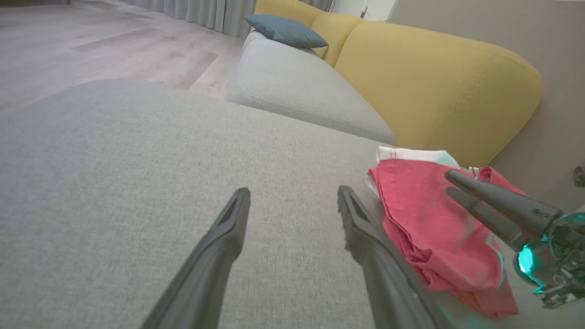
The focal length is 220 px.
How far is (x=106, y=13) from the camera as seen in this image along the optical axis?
6.854 feet

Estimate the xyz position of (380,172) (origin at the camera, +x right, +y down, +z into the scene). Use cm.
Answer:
(9.9, -0.1, 25.1)

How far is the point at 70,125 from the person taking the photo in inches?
9.65

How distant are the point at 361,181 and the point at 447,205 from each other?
11.4 cm

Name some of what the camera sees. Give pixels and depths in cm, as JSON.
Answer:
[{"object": "garment", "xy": [425, 228], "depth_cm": 22.5}]

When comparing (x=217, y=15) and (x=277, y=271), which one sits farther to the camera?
(x=217, y=15)

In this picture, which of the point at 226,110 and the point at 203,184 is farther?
the point at 226,110

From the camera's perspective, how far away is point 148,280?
0.499ft

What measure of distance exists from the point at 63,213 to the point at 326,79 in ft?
3.013

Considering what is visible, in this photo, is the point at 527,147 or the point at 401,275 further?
the point at 527,147

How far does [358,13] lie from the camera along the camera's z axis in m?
2.139

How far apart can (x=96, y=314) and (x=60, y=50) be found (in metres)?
1.771

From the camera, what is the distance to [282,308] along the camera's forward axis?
0.549 ft

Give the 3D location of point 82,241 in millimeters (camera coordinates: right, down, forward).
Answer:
(-152, 49, 155)

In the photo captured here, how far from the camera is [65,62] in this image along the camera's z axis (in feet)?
3.601

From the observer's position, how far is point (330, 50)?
1.674 meters

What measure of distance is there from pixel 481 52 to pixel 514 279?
0.633 metres

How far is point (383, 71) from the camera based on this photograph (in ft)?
3.231
